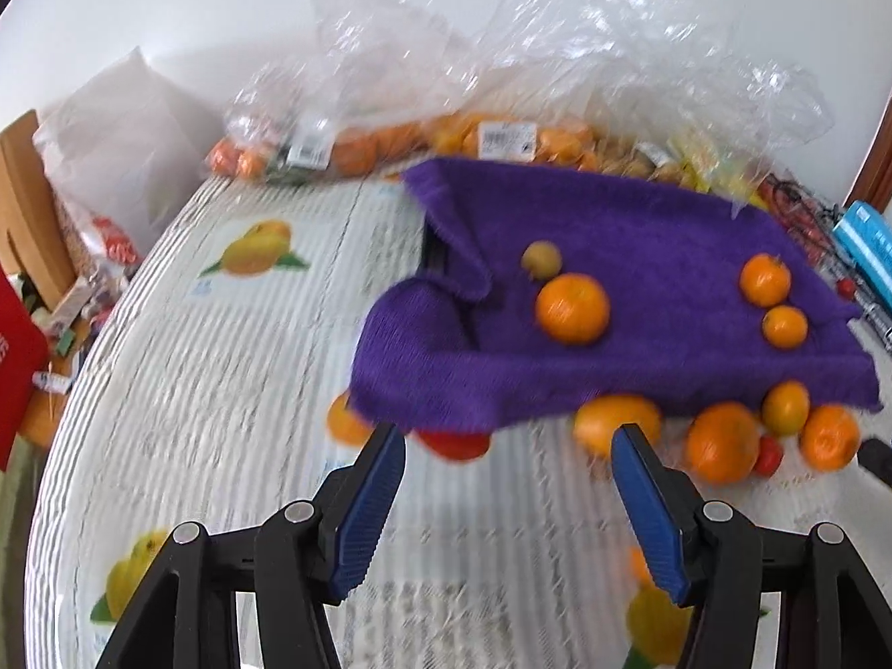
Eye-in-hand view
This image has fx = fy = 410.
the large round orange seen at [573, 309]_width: 4.2 cm
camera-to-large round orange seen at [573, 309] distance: 22.0 cm
